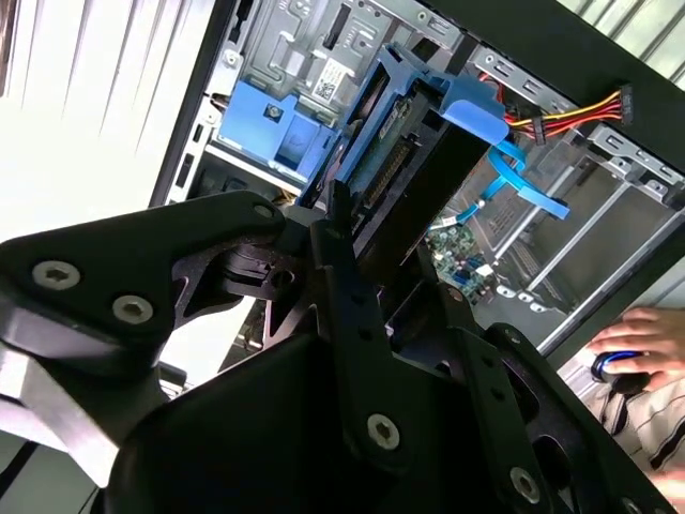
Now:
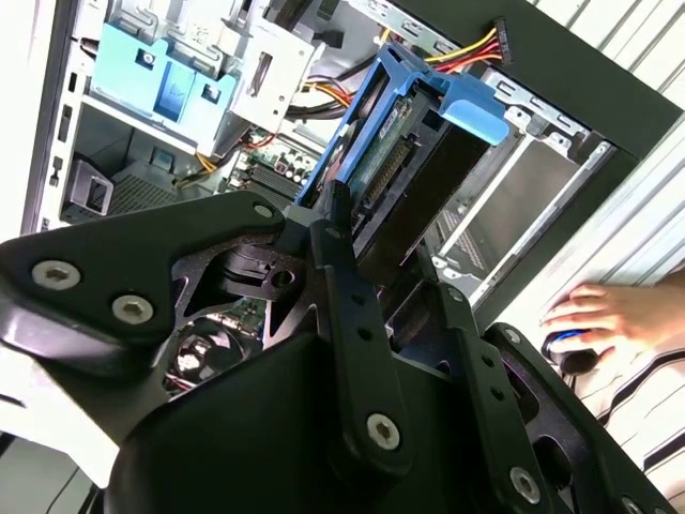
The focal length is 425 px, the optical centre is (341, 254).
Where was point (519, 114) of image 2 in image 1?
[621, 163]
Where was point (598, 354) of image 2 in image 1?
[650, 377]
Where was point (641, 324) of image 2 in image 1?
out of view
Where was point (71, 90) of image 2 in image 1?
[195, 140]
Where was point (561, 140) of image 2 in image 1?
[658, 187]
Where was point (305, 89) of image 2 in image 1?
hidden
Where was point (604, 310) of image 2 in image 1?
[658, 334]
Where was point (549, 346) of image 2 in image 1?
[600, 366]
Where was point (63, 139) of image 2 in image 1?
[181, 185]
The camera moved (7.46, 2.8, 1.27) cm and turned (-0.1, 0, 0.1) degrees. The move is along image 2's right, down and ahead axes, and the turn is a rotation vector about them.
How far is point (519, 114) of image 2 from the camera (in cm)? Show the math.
In image 1: (621, 163)
Lens distortion: small
Corrected for the turn = (621, 163) rotated by (0.1, 0, -0.1) degrees = (621, 162)
Shift in x = 621 - 519 = 102 px
Pixels from centre = 621 - 341 = 280 px
Depth = (focal length * move right - pixels from centre * move ahead) / shift = (425 * 7.46 - 280 * 1.27) / 102 = (3170.5 - 355.6) / 102 = 2814.9 / 102 = 27.6 cm
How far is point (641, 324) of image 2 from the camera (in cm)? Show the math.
In image 1: out of view, so can't triangulate
Estimated depth ~ 48.7 cm
